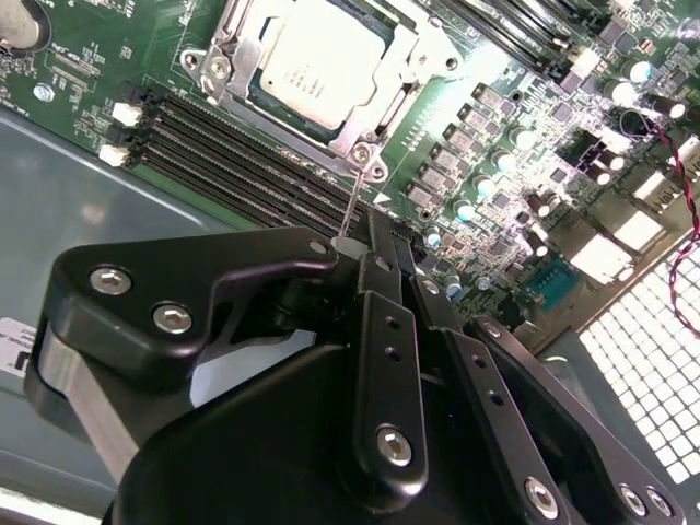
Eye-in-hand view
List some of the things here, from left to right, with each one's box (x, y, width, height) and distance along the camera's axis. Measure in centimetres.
green motherboard: [0, 0, 700, 328], 19.9 cm
black memory slot: [143, 150, 142, 78], 20.1 cm
black memory slot: [148, 132, 191, 103], 20.7 cm
black memory slot: [154, 118, 189, 110], 20.3 cm
black memory slot: [164, 95, 204, 126], 19.3 cm
cylindrical capacitor: [424, 225, 17, 22], 21.3 cm
cylindrical capacitor: [444, 275, 19, 23], 22.7 cm
black memory slot: [444, 0, 101, 71], 17.1 cm
cylindrical capacitor: [453, 200, 23, 22], 20.5 cm
cylindrical capacitor: [471, 174, 26, 23], 19.8 cm
cylindrical capacitor: [491, 150, 25, 23], 19.3 cm
cylindrical capacitor: [509, 127, 28, 24], 18.8 cm
cylindrical capacitor: [524, 231, 24, 26], 21.4 cm
cylindrical capacitor: [527, 194, 23, 24], 20.4 cm
cylindrical capacitor: [586, 164, 25, 22], 19.2 cm
cylindrical capacitor: [598, 150, 27, 22], 18.8 cm
cylindrical capacitor: [604, 81, 34, 26], 17.7 cm
cylindrical capacitor: [621, 60, 32, 23], 17.3 cm
cylindrical capacitor: [648, 95, 39, 24], 18.1 cm

